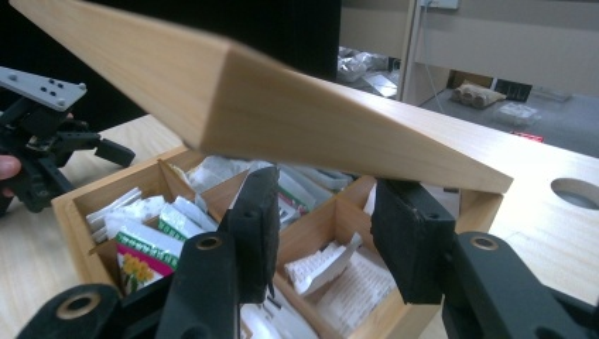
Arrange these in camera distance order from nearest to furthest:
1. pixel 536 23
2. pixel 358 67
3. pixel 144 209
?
pixel 144 209, pixel 536 23, pixel 358 67

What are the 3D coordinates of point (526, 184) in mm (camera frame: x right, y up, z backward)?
(239, -16, -321)

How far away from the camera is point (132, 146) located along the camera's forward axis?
42.8 cm

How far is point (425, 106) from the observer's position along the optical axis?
1770mm

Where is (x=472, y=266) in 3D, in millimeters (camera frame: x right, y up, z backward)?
(34, -19, -61)

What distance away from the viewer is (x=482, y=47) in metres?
1.346

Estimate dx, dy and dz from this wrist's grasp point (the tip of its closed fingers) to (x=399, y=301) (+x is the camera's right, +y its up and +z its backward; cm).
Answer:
(3.9, -5.7, -3.5)

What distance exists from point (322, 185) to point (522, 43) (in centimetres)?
146.6

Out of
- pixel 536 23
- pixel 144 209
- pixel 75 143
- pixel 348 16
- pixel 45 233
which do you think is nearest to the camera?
pixel 144 209

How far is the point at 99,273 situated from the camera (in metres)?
0.171

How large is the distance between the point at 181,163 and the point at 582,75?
155.8cm

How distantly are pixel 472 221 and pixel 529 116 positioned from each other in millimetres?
1839

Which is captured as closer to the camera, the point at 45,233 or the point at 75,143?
the point at 45,233

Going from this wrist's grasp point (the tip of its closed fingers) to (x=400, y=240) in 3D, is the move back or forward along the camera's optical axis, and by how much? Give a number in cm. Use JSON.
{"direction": "back", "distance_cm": 3.4}

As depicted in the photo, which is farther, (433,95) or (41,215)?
(433,95)

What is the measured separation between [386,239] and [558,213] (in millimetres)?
298

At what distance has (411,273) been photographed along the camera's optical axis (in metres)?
0.073

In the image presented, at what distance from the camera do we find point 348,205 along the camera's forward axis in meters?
0.205

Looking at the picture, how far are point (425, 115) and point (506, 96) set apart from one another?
1.744 meters

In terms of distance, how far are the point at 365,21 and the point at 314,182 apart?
1655 millimetres

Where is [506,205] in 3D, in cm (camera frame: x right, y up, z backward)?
(20.3, -3.5, -29.9)

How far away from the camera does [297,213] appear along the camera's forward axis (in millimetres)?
202

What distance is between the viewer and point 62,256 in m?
0.279

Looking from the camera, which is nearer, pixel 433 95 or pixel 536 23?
pixel 536 23

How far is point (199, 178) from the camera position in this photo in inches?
10.41

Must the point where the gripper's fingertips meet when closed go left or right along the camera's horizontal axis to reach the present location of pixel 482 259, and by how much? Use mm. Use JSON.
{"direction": "right", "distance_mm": 28}

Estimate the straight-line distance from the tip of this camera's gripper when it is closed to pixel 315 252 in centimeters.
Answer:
12.0
